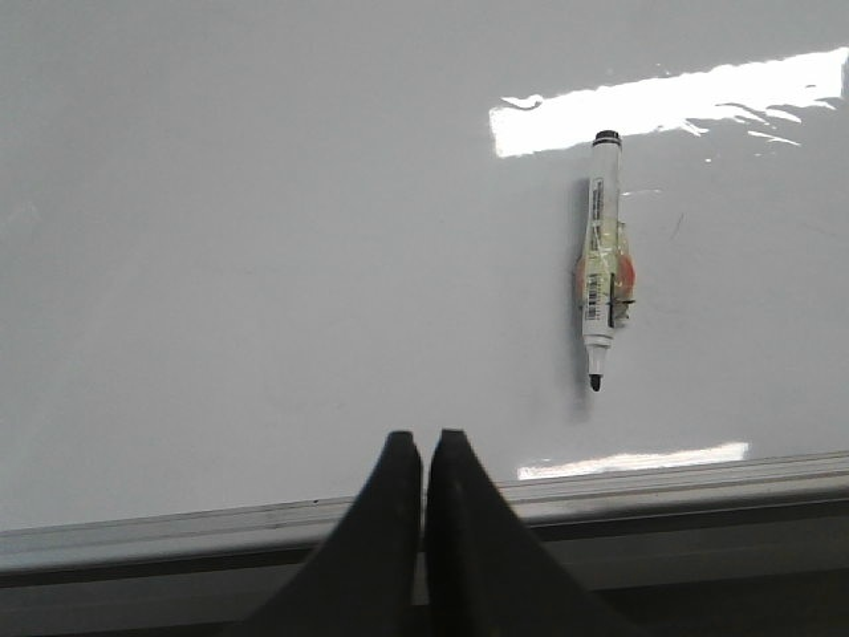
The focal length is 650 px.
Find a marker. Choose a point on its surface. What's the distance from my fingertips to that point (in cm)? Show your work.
Where the fingertips would meet: pixel (423, 477), depth ≈ 11.6 cm
Marker: pixel (602, 219), depth ≈ 33.1 cm
Ahead = object depth - fingertip depth = 33.1 - 11.6 = 21.5 cm
Right of the fingertips ≈ 9.0 cm
Down from the fingertips ≈ -6.9 cm
Straight-line distance = √(ahead² + right² + down²) = √(21.5² + 9.0² + (-6.9)²) = 24.3 cm
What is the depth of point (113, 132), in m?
0.402
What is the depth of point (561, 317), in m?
0.343
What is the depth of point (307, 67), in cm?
41.1
